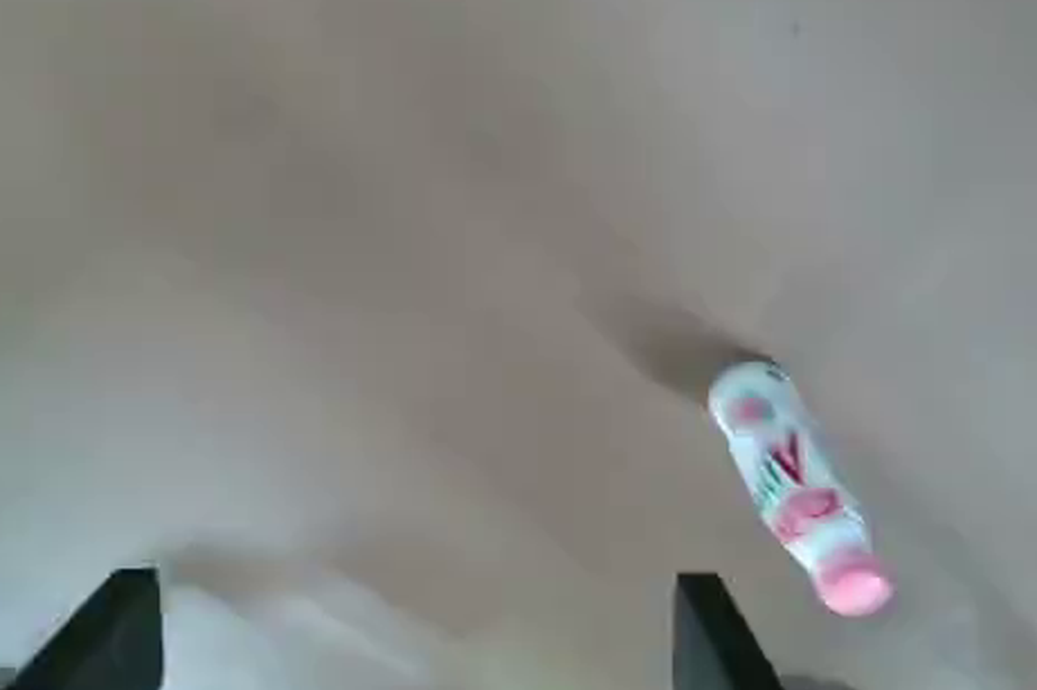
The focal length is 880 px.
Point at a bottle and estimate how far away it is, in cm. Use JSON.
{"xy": [813, 515], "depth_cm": 57.0}
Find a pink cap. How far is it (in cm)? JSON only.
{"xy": [853, 583], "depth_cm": 54.9}
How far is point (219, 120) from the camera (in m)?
0.547
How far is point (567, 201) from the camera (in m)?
0.601
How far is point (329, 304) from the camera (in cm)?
63.5
